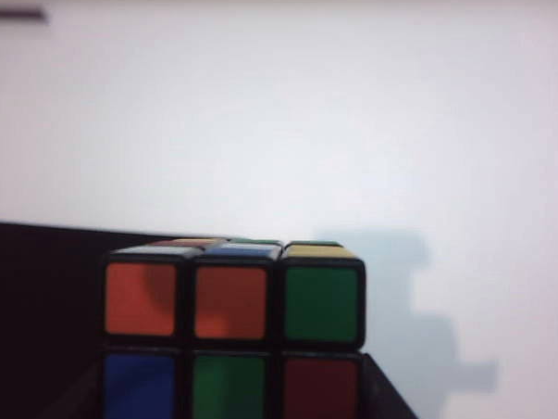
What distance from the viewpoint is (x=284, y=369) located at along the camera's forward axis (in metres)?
0.086

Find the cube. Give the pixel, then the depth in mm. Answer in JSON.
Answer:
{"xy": [233, 336], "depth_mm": 88}

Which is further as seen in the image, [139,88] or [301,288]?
[139,88]

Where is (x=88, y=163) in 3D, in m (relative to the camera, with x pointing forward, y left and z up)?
(0.379, 0.171, 0.041)

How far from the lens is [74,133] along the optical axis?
390mm

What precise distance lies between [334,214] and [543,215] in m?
0.160

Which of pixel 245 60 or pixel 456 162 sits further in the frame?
pixel 245 60

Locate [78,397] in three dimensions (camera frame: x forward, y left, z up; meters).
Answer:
(0.084, 0.040, -0.037)

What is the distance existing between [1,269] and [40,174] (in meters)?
0.087

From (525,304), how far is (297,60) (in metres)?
0.274

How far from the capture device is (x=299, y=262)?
3.47 inches

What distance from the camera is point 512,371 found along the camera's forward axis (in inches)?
11.75

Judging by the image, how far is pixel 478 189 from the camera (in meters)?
0.338

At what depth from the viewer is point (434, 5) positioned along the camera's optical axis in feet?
1.278

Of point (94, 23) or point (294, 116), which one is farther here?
point (94, 23)

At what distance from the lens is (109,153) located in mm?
380

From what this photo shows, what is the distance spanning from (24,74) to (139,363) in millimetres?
426

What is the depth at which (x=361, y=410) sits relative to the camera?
8.7cm
